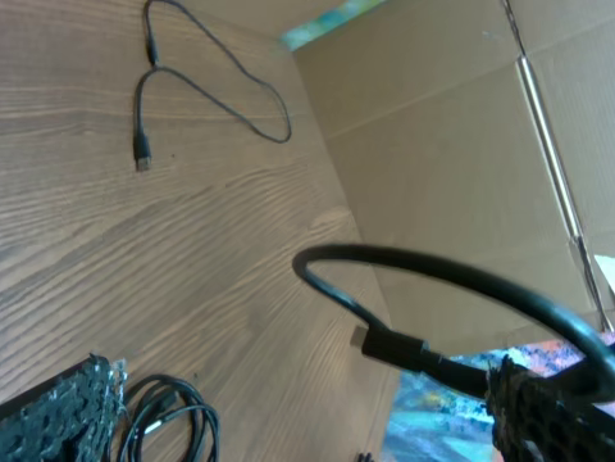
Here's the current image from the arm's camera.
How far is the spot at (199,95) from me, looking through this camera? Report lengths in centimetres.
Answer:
56.8 cm
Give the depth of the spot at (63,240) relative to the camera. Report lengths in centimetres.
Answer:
33.5 cm
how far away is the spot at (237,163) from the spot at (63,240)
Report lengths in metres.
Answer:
0.306 m
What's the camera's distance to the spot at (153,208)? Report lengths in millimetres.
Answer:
434 mm
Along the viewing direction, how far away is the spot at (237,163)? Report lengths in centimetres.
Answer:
60.6 cm
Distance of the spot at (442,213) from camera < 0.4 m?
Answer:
Nope
